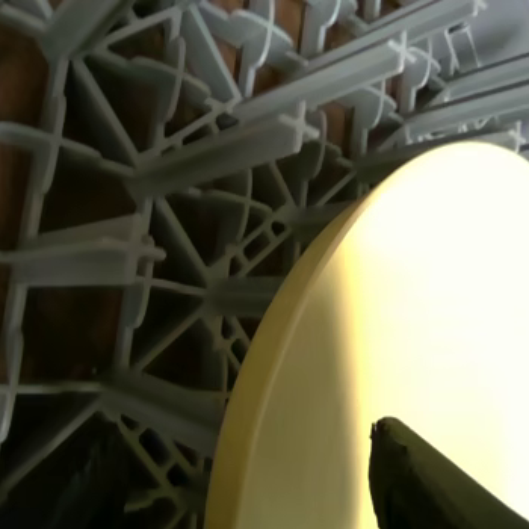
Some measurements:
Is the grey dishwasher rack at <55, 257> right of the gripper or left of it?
left
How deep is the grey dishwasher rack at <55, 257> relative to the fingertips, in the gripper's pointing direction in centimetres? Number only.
3.6
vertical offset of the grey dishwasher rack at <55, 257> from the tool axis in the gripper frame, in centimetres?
up: 2.4
